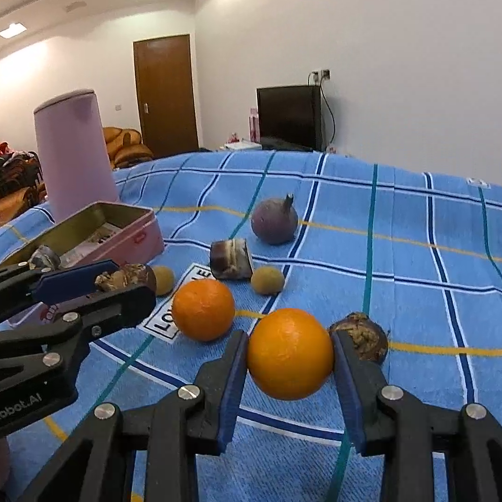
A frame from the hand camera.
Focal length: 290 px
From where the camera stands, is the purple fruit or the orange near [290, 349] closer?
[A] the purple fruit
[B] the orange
B
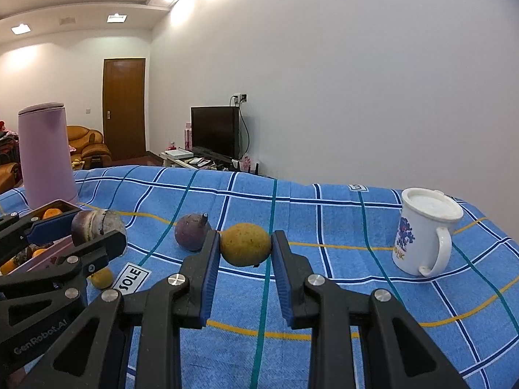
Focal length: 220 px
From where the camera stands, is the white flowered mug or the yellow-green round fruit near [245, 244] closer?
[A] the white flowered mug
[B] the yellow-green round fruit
B
